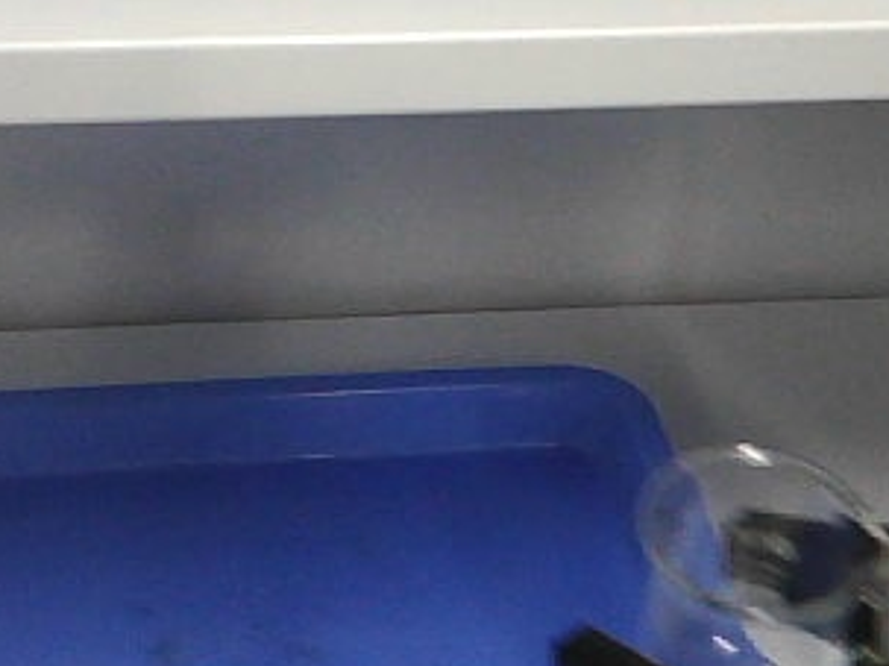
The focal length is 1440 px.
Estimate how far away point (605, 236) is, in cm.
76.4
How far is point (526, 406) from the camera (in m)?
0.640
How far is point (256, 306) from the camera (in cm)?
76.3
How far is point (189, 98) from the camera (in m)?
0.322
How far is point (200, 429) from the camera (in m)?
0.631
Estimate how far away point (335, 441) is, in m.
0.638
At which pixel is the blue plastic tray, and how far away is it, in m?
(283, 646), 0.538 m
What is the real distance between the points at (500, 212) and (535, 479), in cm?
17.3
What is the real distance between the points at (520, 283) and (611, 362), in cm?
7.7
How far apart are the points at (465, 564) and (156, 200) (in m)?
0.262
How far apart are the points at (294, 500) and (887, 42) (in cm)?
36.2
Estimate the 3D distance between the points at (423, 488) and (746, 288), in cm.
24.6
